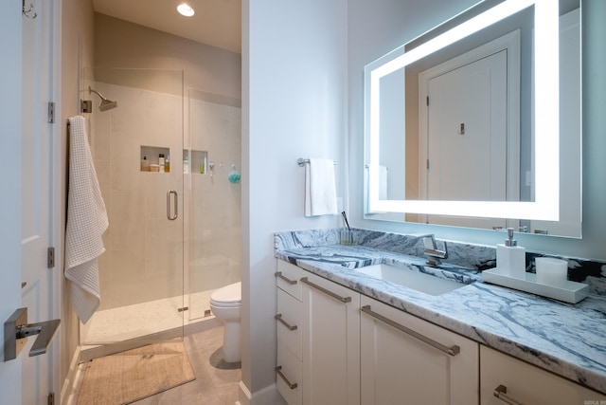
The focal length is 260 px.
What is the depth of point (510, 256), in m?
0.901
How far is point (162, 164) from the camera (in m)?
2.516
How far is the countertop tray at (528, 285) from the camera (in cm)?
80.4
